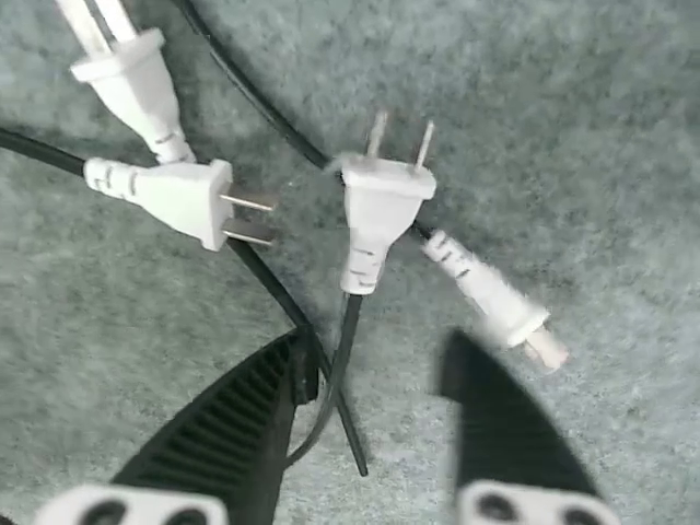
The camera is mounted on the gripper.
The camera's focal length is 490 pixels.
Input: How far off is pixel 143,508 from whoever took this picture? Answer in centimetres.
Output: 7.1
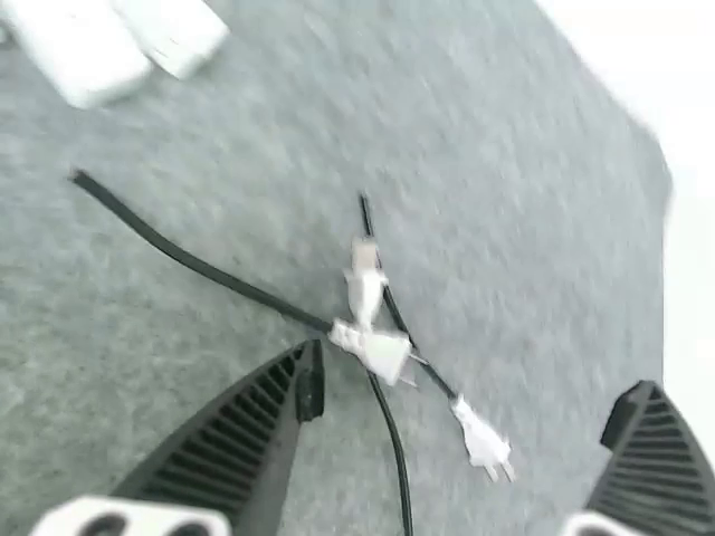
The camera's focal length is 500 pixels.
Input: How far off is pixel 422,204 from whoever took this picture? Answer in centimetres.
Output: 31.5
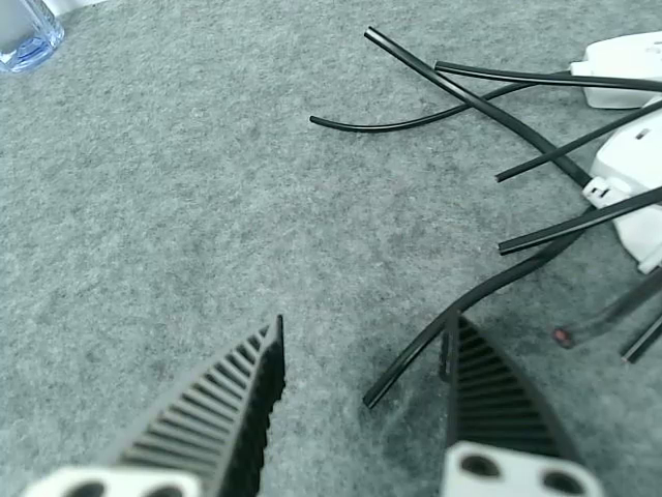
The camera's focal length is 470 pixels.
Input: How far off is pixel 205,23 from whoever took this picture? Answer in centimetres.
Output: 34.1
